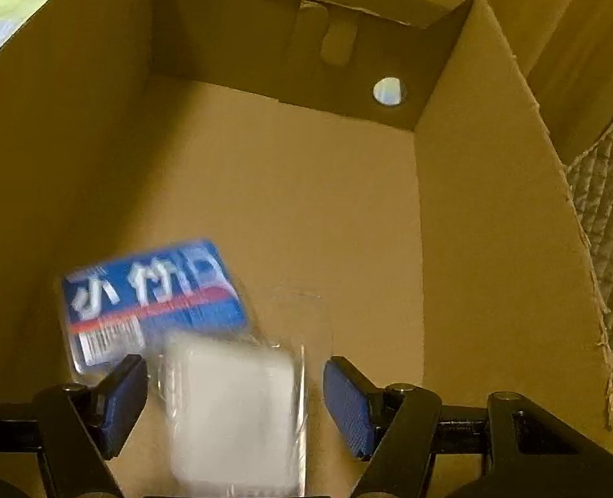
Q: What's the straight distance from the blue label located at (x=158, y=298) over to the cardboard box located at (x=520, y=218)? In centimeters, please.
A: approximately 16cm
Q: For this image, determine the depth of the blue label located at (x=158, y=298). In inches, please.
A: approximately 8in
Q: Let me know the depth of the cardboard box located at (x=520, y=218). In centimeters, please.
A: approximately 19cm
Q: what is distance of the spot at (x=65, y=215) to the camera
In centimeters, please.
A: approximately 24cm
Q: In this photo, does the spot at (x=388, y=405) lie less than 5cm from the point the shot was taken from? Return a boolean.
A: false
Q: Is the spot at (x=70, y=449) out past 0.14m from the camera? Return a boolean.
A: false
